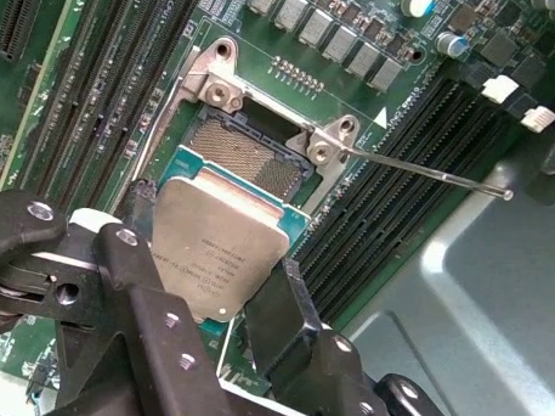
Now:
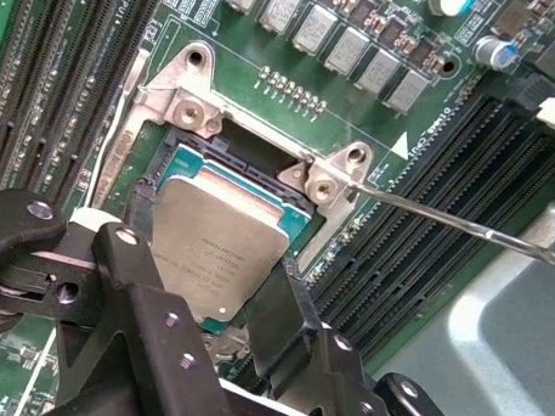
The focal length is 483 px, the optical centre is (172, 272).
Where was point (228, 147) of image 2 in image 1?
[247, 120]
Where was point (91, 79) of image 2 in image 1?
[139, 67]
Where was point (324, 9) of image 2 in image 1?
[323, 11]
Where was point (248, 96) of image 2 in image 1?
[263, 79]
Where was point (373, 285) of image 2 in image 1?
[360, 231]
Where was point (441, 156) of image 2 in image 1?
[412, 125]
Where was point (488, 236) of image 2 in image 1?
[444, 178]
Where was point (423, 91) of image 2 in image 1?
[398, 75]
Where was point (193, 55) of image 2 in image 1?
[220, 47]
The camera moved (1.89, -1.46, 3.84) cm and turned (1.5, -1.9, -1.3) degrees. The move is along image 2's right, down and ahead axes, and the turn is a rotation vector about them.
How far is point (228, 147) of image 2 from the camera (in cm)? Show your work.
In image 1: (247, 120)
Lens distortion: small
With the camera's turn undone = (247, 120) rotated by (-1.5, 1.9, 1.3) degrees = (266, 135)
Shift in x = 266 − 228 = 38 px
Pixels from centre = 266 − 172 = 94 px
Depth = (focal length × move right − pixels from centre × move ahead) / shift = (483 × 1.89 − 94 × 3.84) / 38 = (912.87 − 360.96) / 38 = 551.91 / 38 = 14.5 cm
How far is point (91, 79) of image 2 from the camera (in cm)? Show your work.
In image 1: (139, 67)
Lens distortion: small
With the camera's turn undone = (139, 67) rotated by (-1.5, 1.9, 1.3) degrees = (160, 82)
Shift in x = 160 − 91 = 69 px
Pixels from centre = 160 − 172 = -12 px
Depth = (focal length × move right − pixels from centre × move ahead) / shift = (483 × 1.89 − (-12) × 3.84) / 69 = (912.87 − (-46.08)) / 69 = 958.95 / 69 = 13.9 cm
